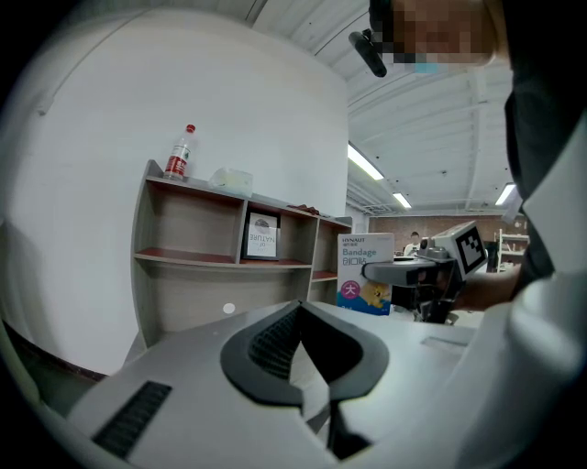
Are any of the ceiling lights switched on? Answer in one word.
Yes
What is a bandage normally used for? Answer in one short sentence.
It is used to cover and protect a wound.
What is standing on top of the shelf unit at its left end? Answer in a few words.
A clear plastic bottle
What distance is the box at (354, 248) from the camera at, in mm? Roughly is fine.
205 mm.
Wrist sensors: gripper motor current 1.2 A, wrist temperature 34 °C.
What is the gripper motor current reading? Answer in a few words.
1.2 A
